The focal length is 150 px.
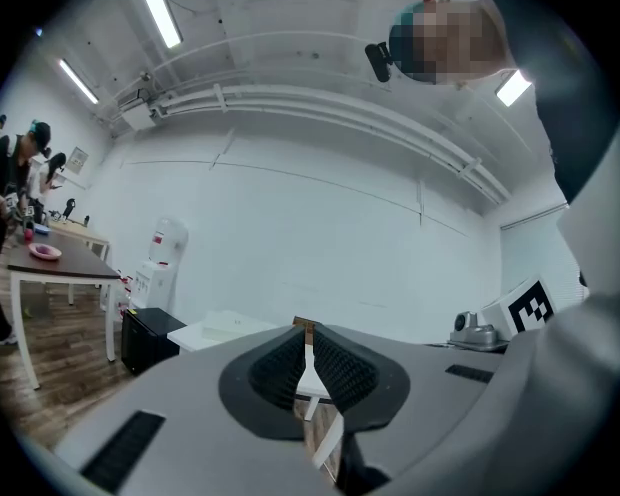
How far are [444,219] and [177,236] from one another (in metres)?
3.036

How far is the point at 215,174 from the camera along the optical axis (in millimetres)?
1478

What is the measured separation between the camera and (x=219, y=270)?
4.221 feet

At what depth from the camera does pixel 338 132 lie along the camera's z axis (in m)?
1.684

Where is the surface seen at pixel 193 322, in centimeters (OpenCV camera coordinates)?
(-114.4, 73.6, 117.2)

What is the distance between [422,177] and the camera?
5.310ft

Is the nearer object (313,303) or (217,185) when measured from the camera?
(313,303)

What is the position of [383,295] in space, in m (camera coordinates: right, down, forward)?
(0.693, 0.447, 1.310)

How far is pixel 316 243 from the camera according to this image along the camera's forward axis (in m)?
1.374

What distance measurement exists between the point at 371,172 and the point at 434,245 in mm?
1102

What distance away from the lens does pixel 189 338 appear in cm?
48.5

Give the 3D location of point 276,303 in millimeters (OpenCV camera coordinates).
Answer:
(-292, 487, 1257)

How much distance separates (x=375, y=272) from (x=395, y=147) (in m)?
1.746

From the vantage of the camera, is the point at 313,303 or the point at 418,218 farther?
the point at 418,218

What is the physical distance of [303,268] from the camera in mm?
1327

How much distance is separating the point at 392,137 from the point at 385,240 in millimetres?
1122

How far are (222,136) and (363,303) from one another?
2654 millimetres

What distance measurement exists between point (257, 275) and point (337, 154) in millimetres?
1596

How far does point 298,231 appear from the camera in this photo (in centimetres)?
138.8

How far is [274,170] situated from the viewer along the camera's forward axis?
4.953 feet

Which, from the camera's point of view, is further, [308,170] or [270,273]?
[308,170]
